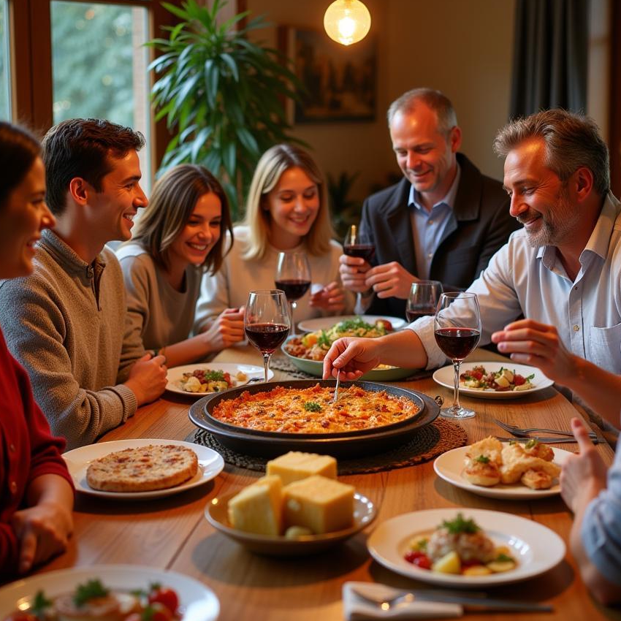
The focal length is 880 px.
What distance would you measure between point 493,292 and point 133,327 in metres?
1.15

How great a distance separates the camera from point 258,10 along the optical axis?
5.28m

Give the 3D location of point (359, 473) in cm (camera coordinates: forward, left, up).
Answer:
(172, -10, -32)

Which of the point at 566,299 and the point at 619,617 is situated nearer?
the point at 619,617

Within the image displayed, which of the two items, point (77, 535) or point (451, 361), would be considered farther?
point (451, 361)

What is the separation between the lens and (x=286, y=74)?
4.66m

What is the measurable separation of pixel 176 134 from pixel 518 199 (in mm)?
3053

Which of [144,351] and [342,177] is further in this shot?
[342,177]

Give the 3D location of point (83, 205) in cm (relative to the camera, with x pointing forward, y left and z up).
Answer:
(229, 59, 27)

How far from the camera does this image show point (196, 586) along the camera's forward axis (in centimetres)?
122

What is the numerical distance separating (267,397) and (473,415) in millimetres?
502

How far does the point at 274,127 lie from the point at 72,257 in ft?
8.61

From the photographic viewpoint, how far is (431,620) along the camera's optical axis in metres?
1.20

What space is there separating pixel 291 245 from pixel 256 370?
1271mm

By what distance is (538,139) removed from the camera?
248 cm

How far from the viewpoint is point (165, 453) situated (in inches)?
68.6

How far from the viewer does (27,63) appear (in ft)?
14.4

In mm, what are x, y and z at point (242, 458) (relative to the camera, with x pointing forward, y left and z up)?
(1810, 138, -303)

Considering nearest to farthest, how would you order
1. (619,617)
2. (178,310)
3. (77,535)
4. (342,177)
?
(619,617)
(77,535)
(178,310)
(342,177)

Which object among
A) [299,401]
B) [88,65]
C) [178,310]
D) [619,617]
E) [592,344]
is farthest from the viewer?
[88,65]

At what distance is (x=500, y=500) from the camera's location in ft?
5.31

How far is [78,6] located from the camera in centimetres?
464

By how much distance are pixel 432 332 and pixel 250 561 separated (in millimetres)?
1242
